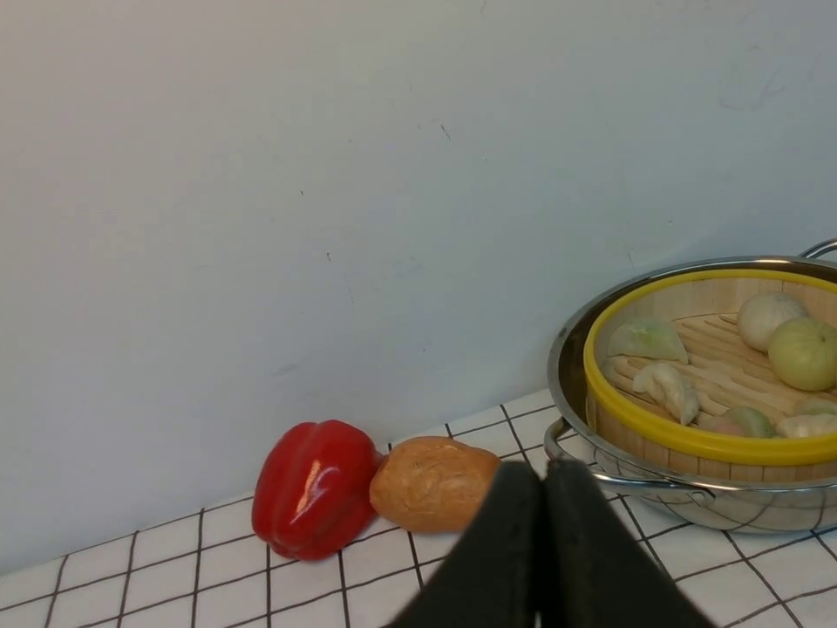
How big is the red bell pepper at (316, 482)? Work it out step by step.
Actual span ≈ 9.0 cm
Endpoints: (309, 560), (322, 423)
Span in pixels = √((322 - 309)² + (560 - 423)²) = 138 px
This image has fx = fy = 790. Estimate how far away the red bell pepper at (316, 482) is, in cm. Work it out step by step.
Depth = focal length × actual span / span in pixels = 790 × 9.0 / 138 = 51.5 cm
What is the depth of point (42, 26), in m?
0.428
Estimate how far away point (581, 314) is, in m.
0.598
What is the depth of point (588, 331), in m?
0.586
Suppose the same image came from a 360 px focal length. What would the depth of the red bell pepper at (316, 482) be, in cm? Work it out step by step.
Depth = focal length × actual span / span in pixels = 360 × 9.0 / 138 = 23.5 cm
